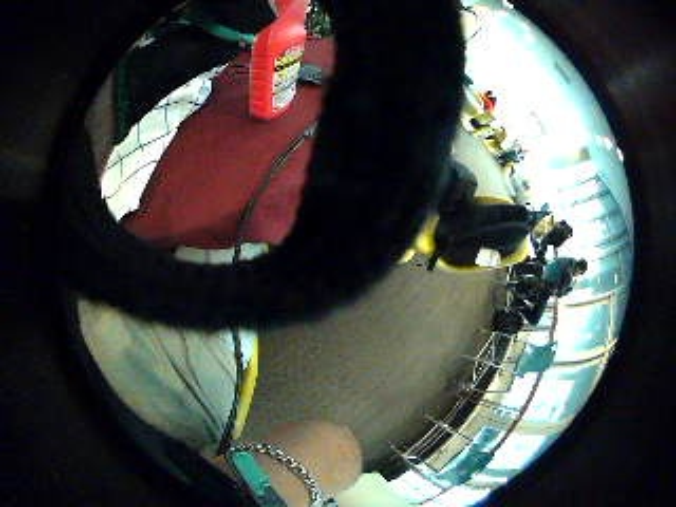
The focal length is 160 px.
<question>What depth does the camera see point column 239, row 134 at? Use mm.</question>
<answer>180</answer>
<question>Camera-to-point column 222, row 222 range? Use mm.</question>
<answer>175</answer>
<question>For this image, determine the depth of point column 220, row 148. Use mm.</question>
<answer>170</answer>
<question>In this picture, how far from the camera is point column 252, row 153? Use mm.</question>
<answer>189</answer>
<question>Find the distance between point column 243, row 134 and the camera. Use mm.</question>
<answer>183</answer>
<question>How far would I have to move to get from point column 252, row 153 to point column 222, row 148 in a straight line? Use mm.</question>
<answer>48</answer>
